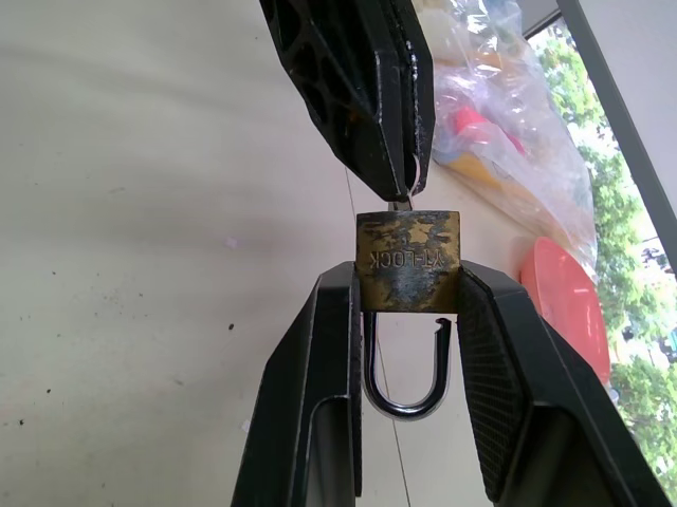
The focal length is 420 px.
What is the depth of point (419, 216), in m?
0.10
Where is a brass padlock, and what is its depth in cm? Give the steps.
Pixel: (407, 261)
Endpoints: (357, 260), (459, 262)
Size in the image = √((459 - 357)² + (262 - 260)²) = 102 px
True size ≈ 2.3 cm
Depth = focal length × true size / size in the image = 420 × 2.3 / 102 = 9.5 cm
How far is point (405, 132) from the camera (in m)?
0.10
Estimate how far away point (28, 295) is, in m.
0.16
